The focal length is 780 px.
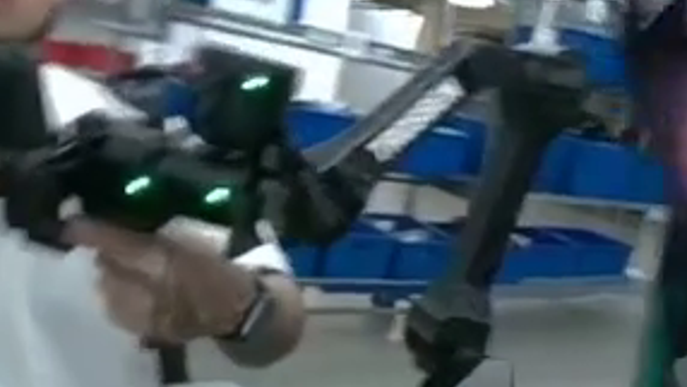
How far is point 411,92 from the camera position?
74.6 centimetres

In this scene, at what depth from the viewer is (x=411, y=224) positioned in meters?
3.686

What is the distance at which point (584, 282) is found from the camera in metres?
4.625

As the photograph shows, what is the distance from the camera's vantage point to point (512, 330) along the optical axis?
400.5cm

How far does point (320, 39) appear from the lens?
3808mm

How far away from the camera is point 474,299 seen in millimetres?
716

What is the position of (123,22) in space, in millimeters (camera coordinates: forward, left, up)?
(3758, 931, 740)

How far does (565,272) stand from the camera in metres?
4.560

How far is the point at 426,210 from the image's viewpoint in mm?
3971

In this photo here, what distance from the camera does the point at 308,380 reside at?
307.5 centimetres
